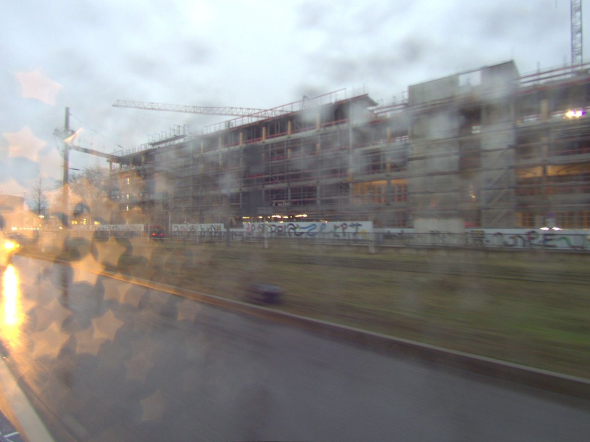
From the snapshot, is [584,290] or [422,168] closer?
[584,290]

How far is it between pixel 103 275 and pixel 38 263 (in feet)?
30.7

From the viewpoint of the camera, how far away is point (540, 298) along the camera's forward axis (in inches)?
357

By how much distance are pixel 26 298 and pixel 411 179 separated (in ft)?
138

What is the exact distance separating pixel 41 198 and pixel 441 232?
119 ft

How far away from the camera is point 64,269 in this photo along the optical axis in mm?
14566

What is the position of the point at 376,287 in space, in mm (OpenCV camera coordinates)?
(2208, 1741, 10139)

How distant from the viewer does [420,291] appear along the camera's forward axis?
9490 millimetres

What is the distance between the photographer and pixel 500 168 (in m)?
40.6

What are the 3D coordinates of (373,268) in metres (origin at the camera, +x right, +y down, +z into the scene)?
(3.82, 2.24, 18.23)

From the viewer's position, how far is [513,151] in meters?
38.6

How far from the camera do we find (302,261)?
22.8 meters

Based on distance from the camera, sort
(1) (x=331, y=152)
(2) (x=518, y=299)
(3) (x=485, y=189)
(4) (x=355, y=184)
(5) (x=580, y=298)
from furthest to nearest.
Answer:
(1) (x=331, y=152) > (4) (x=355, y=184) > (3) (x=485, y=189) > (5) (x=580, y=298) > (2) (x=518, y=299)

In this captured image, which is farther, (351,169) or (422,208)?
(351,169)

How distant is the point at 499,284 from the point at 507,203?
31.9m

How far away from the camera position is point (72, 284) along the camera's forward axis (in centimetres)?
1030

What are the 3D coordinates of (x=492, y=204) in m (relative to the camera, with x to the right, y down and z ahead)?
(21.20, -1.76, 40.96)

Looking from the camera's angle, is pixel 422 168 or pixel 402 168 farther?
pixel 402 168

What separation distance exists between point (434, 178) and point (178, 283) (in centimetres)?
3873

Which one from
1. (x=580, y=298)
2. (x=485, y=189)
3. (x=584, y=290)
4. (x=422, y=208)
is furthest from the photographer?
(x=422, y=208)

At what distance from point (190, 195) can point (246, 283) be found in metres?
65.5

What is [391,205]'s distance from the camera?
47.7m

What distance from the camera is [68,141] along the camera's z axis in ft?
79.9
